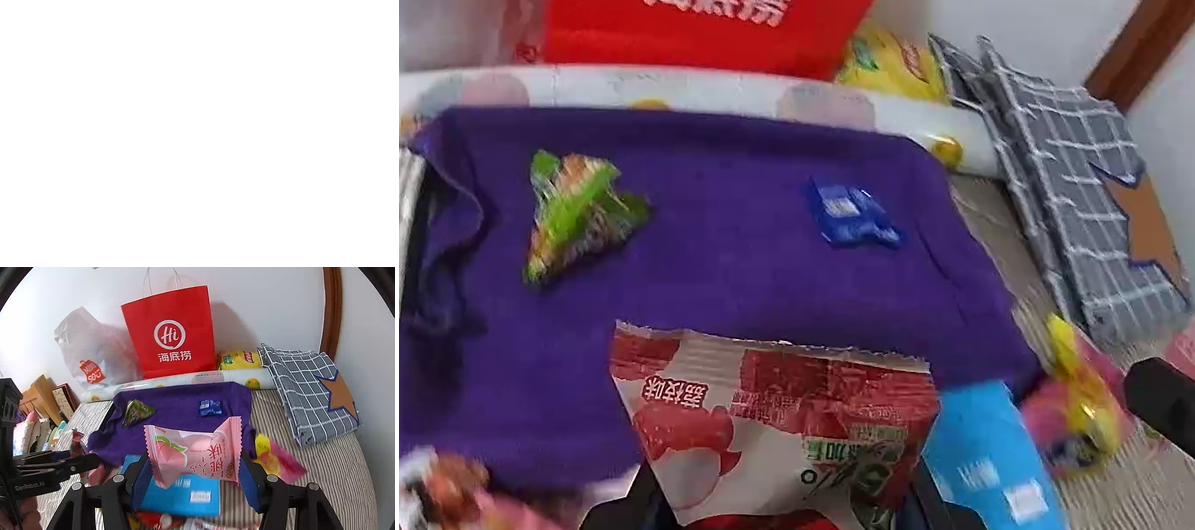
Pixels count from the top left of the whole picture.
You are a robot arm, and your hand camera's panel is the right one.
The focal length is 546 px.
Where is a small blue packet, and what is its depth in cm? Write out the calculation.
Position in the image: (847, 214)
Endpoints: (811, 213), (889, 216)
Span in pixels = sqrt((889 - 811)**2 + (216 - 213)**2) = 78 px
True span ~ 5.2 cm
Distance from the camera = focal length * true span / span in pixels = 546 * 5.2 / 78 = 36.4 cm
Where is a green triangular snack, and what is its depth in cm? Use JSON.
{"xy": [574, 214], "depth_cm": 23.3}
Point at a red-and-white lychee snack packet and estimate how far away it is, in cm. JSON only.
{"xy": [774, 468], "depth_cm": 8.9}
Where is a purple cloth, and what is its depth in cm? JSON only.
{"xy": [703, 283], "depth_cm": 29.2}
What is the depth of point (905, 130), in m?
0.396
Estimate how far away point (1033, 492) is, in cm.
22.1
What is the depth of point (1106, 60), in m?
0.589
